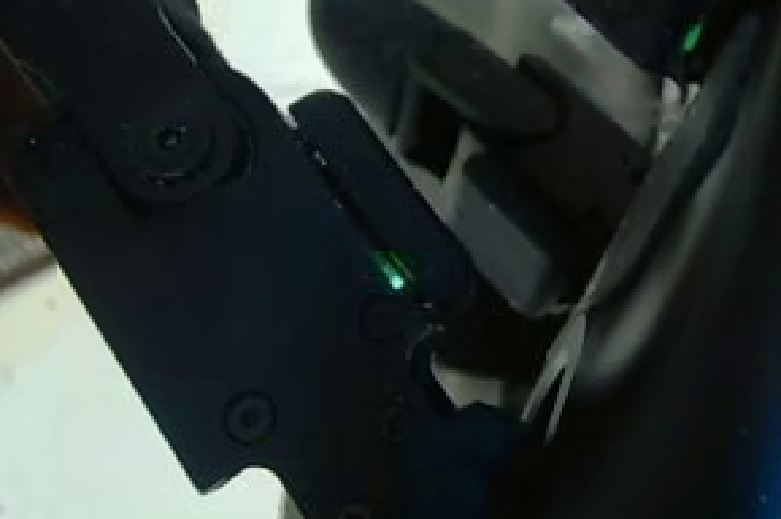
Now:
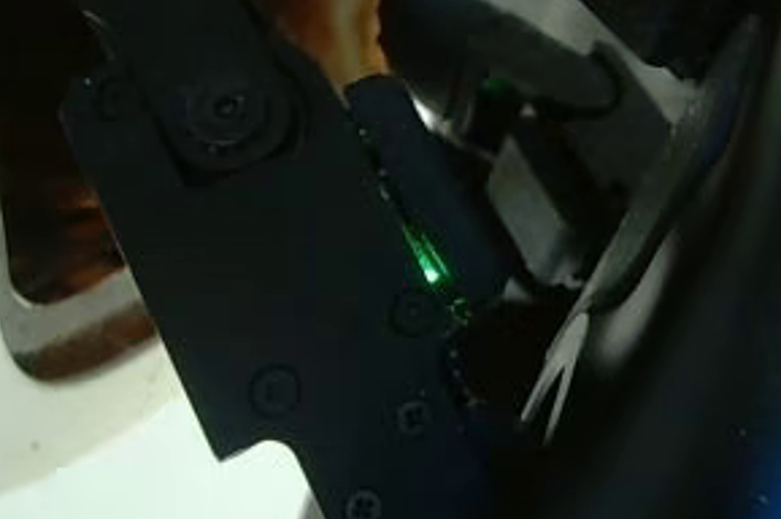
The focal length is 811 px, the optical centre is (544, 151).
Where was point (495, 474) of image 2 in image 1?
on the gripper
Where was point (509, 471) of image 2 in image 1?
on the gripper
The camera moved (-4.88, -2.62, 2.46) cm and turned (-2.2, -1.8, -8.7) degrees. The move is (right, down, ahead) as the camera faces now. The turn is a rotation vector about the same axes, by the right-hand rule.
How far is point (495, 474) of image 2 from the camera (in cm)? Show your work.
In image 1: it moves with the camera, so can't triangulate
Depth by eye ≈ 6.8 cm
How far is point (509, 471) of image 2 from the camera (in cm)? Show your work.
In image 1: it moves with the camera, so can't triangulate
Depth by eye ≈ 6.8 cm
